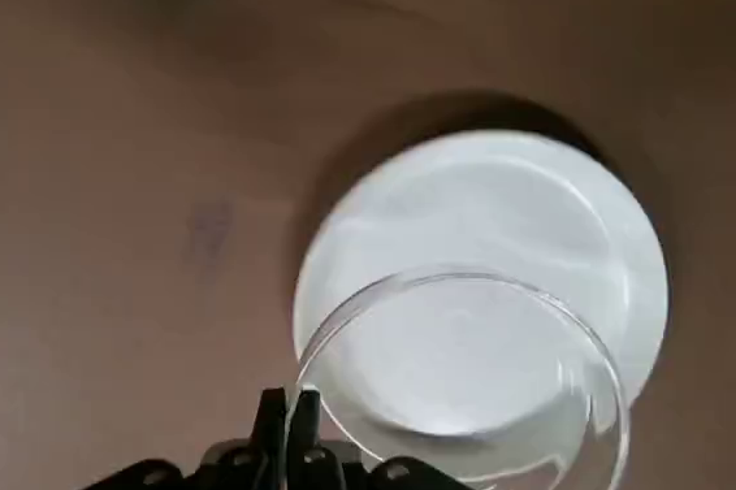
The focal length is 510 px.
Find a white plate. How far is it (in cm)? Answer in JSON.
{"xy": [518, 204], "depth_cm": 24.7}
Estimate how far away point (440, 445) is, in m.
0.275
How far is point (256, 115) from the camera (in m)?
0.240
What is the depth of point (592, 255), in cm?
25.3
